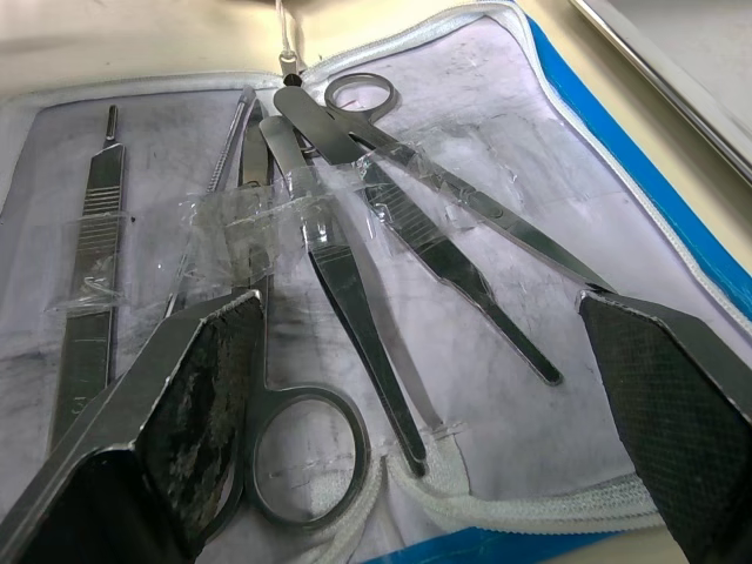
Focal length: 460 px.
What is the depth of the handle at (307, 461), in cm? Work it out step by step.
Actual size ≈ 2.7 cm
Opposite edges: (307, 385), (307, 530)
Size in pixels = 530 − 385 = 145 px
Distance from the camera = focal length × actual size / size in pixels = 460 × 2.7 / 145 = 8.6 cm
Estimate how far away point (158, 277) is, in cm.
10.9
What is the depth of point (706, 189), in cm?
12.7
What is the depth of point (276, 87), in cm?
15.8
